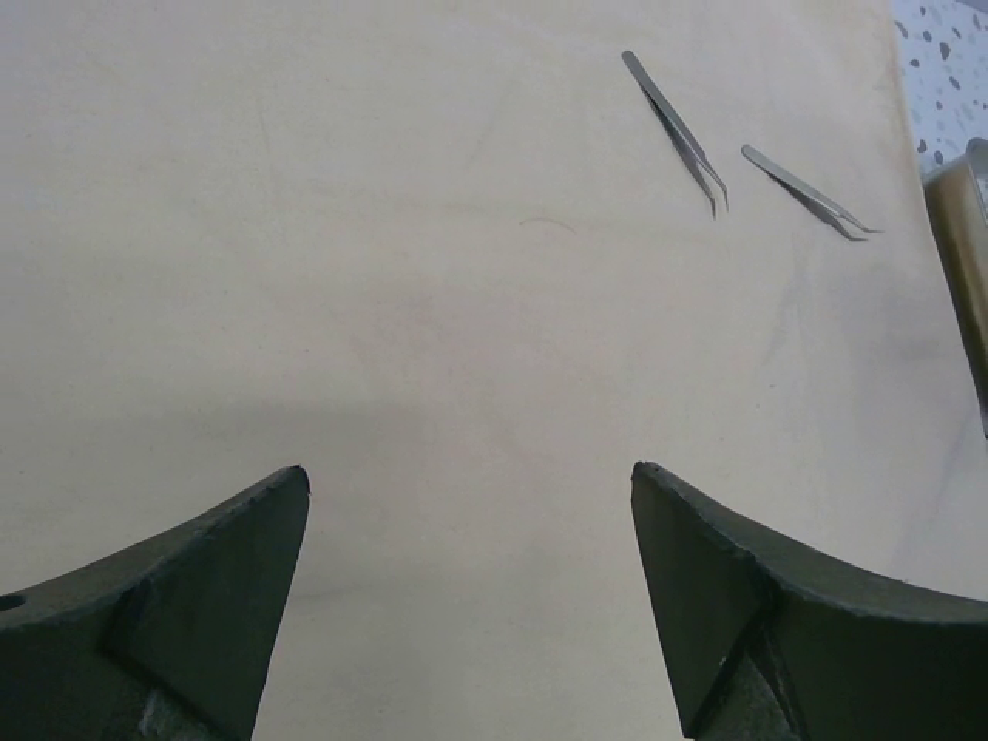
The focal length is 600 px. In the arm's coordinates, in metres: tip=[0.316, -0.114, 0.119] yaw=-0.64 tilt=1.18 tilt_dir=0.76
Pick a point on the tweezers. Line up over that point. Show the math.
Tweezers: pixel (695, 158)
Where the gripper would land: (379, 509)
Offset right in the image ≈ 0.182 m
Offset up in the image ≈ 0.221 m
Image right, in the arm's axes = (cos(yaw), sin(yaw)) = (cos(-0.64), sin(-0.64)) = (0.802, -0.597)
Image up, in the arm's axes = (-sin(yaw), cos(yaw)) = (0.597, 0.802)
Move = offset right × image right + offset up × image up = 0.182 × (0.802, -0.597) + 0.221 × (0.597, 0.802) = (0.278, 0.069) m
Goal = tip + move = (0.316, -0.114) + (0.278, 0.069) = (0.594, -0.045) m
Distance to move = √(0.278² + 0.069²) = 0.286 m
Lined up before moving (within 0.02 m)? 0.286 ≥ 0.02, so no
